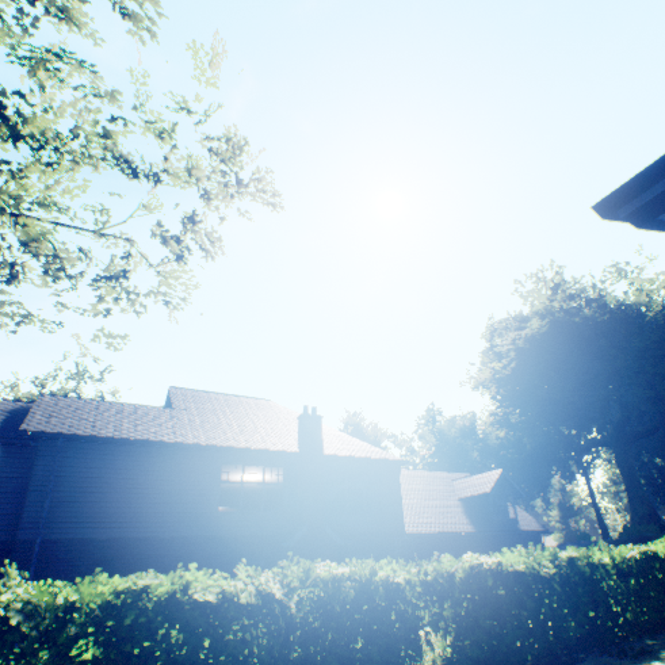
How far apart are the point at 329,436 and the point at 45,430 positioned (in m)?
12.1

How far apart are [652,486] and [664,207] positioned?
2653 inches

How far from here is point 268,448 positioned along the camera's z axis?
18598 millimetres

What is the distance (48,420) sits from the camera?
1606 centimetres

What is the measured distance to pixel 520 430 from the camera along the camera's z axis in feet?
156

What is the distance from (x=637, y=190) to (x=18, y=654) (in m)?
8.48

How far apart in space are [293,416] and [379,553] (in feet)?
27.7

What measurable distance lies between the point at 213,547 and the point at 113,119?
14.2 m

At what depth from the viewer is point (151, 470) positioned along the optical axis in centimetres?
1634

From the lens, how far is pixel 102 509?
15.1 meters

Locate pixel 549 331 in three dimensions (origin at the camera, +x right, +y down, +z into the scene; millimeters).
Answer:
(22176, 80, 43245)

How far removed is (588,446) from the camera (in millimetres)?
49543

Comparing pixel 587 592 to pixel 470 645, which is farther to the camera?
pixel 587 592

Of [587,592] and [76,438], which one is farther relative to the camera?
[76,438]

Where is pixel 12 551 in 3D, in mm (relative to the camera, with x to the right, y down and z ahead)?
(-10209, 7110, 13893)

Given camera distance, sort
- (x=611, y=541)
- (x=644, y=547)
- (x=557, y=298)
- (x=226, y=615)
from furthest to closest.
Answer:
(x=557, y=298) > (x=611, y=541) > (x=644, y=547) > (x=226, y=615)

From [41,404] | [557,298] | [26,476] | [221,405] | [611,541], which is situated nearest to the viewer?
[26,476]

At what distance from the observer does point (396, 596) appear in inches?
327

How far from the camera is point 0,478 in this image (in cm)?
1467

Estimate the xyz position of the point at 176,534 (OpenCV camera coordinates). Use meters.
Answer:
(-5.71, 7.52, 15.71)

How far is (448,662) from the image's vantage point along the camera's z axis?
8.33 meters

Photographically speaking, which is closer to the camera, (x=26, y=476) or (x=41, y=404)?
(x=26, y=476)

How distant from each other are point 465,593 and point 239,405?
53.5 ft
